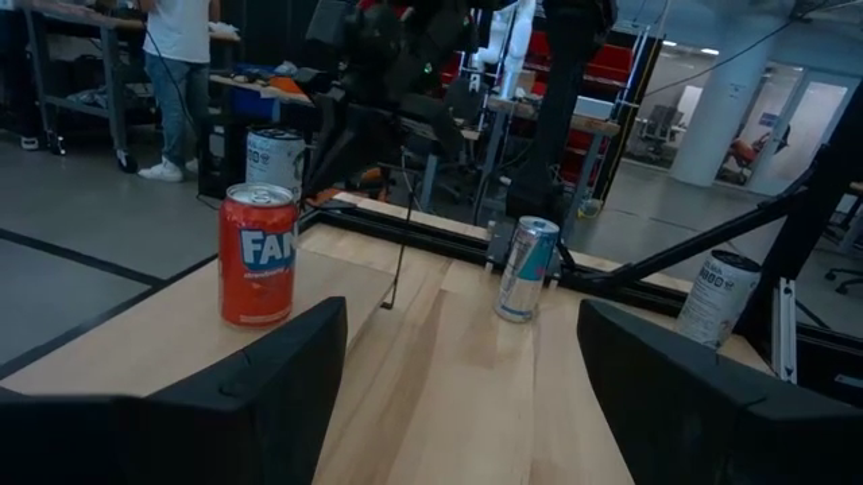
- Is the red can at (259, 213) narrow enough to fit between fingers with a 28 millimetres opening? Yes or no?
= No.
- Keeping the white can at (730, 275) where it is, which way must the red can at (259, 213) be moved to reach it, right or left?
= right
